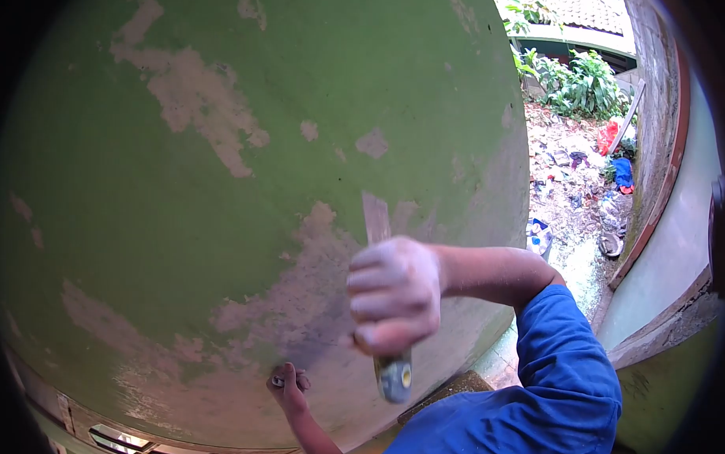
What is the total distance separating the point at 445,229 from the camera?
1.366 ft

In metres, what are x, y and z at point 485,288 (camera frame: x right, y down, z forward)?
(0.138, 0.067, 0.239)

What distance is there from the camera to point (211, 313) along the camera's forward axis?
0.26 m

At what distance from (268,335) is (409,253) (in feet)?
0.87

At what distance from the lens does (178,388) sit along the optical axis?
270 millimetres

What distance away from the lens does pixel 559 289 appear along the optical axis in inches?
9.24

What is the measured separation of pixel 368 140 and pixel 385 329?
20.3 cm

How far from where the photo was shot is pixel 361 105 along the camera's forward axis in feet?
0.79

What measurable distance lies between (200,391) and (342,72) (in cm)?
55.6

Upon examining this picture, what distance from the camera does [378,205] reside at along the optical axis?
255 mm

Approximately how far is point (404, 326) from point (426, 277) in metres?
0.04

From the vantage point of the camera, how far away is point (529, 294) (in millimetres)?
255

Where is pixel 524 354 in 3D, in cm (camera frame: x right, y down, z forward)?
(20.2, 15.5, 21.9)

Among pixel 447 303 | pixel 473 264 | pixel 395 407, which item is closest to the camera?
pixel 473 264

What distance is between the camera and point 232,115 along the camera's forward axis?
181 millimetres

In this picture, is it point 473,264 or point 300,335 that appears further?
point 300,335

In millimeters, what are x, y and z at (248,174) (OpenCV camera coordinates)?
(-111, -53, 217)

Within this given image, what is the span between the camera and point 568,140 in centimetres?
207.5

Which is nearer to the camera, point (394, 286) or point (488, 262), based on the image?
point (394, 286)

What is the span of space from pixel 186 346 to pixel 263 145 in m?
0.30

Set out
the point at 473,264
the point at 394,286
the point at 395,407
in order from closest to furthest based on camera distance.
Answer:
the point at 394,286
the point at 473,264
the point at 395,407

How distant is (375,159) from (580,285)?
79.01 inches
